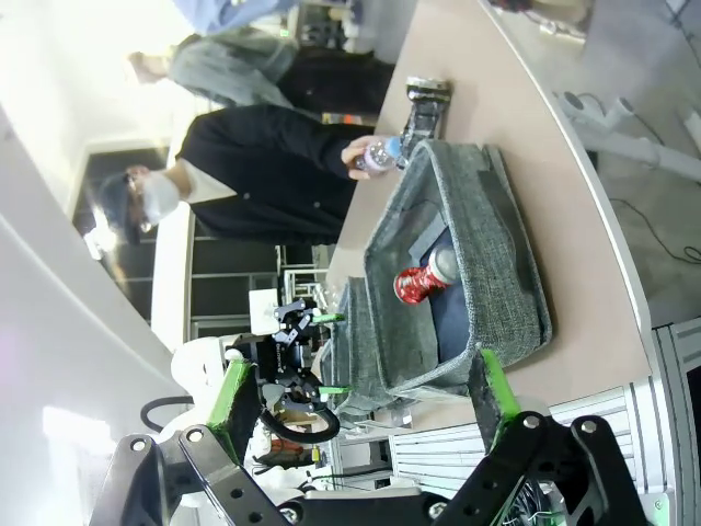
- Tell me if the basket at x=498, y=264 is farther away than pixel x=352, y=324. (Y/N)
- N.
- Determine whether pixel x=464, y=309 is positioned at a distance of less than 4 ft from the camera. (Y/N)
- Y.
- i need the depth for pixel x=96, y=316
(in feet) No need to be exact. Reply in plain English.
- The distance between the lens and pixel x=96, y=316 is 10 ft.
